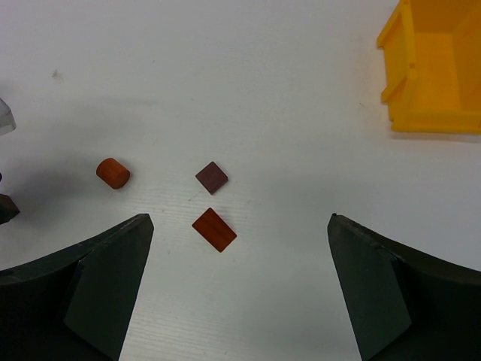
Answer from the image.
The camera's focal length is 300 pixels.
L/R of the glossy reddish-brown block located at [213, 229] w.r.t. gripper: left
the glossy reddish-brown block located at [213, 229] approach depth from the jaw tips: 9.9 cm
